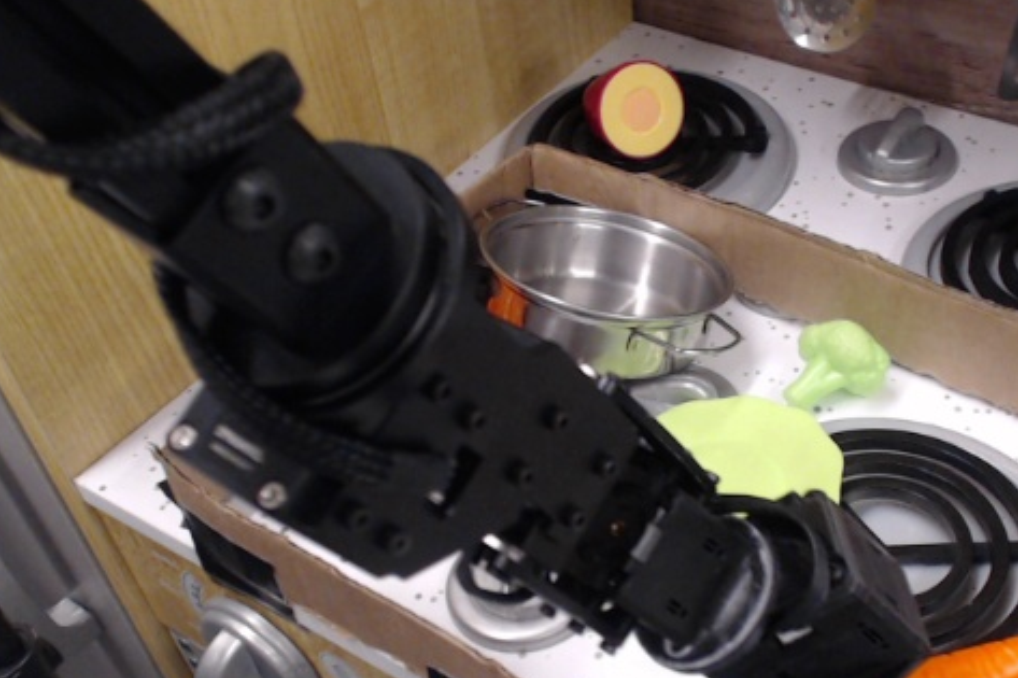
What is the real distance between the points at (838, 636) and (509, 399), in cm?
11.7
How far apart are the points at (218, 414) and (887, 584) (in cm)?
16.8
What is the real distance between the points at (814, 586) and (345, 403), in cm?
13.3
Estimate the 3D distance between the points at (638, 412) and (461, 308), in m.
0.076
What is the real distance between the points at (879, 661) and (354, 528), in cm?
15.3
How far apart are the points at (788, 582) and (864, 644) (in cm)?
2.9
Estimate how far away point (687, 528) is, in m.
0.285
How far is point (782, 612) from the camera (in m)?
0.295
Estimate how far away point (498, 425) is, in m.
0.227
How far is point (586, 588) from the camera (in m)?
0.291
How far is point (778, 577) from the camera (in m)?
0.297
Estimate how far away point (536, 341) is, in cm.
23.1
